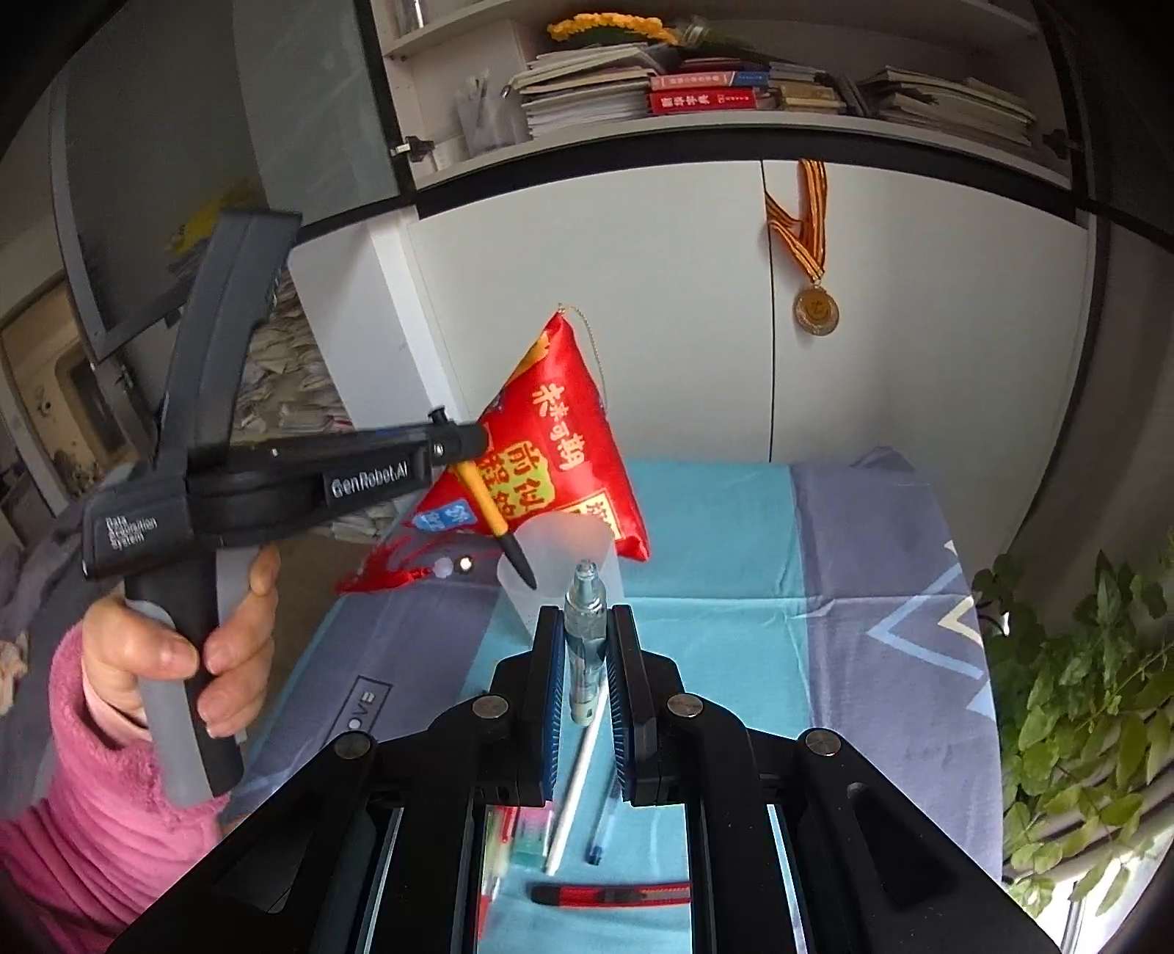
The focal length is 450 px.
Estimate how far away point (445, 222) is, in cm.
55.9
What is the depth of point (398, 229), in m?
0.573
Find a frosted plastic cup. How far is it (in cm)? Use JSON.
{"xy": [556, 541], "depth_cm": 29.6}
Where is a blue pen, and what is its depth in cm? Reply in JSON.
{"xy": [605, 823], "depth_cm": 22.3}
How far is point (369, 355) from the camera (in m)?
0.692
